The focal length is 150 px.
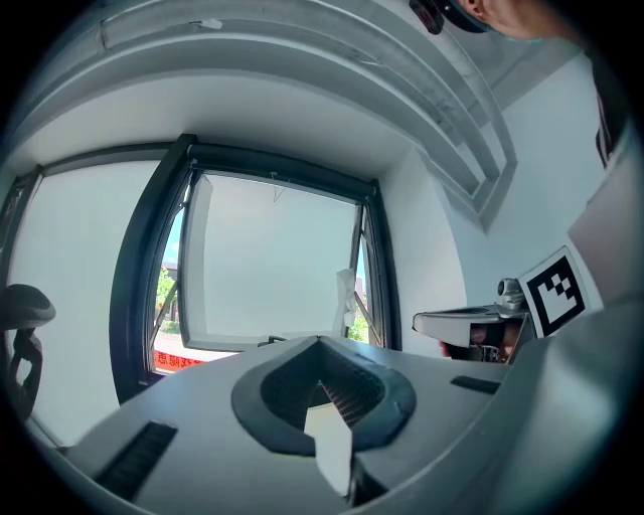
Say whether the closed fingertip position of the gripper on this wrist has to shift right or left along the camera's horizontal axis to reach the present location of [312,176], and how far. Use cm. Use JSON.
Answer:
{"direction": "left", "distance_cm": 4.8}

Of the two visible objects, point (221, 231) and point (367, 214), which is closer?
point (221, 231)

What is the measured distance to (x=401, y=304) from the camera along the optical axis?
54.0cm

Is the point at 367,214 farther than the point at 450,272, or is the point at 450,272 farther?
the point at 367,214

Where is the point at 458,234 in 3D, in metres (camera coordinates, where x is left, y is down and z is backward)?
(-0.450, -0.072, -0.403)

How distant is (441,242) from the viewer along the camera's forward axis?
41.8 centimetres

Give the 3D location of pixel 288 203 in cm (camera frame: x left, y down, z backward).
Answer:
(15.7, -24.6, -67.4)

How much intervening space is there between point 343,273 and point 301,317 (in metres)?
0.304

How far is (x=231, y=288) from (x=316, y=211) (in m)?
0.523

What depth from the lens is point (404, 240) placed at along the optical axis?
1.853 ft

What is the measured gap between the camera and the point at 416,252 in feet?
1.669

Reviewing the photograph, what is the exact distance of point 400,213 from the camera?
1.929 ft

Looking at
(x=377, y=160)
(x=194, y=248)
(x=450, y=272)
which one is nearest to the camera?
(x=450, y=272)

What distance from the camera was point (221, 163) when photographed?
45.4 centimetres

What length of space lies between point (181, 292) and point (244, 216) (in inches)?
16.32

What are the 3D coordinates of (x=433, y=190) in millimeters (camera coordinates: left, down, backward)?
(-395, -236, -446)

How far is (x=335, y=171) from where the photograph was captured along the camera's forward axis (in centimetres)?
67.0

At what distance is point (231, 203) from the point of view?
57.8 cm

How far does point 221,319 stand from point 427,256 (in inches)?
33.76

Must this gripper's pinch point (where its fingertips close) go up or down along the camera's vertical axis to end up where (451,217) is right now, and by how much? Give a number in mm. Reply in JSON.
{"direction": "up", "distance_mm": 186}

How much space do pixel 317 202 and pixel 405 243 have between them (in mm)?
446

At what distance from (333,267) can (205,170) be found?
0.706 metres

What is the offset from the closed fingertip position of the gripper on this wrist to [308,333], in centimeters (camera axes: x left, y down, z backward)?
(7.8, 33.8, -61.2)

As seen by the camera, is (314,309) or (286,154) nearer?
(286,154)

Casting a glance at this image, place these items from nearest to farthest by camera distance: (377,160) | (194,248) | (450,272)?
1. (450,272)
2. (194,248)
3. (377,160)

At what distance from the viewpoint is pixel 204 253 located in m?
0.542

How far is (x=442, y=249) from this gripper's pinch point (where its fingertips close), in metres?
0.489
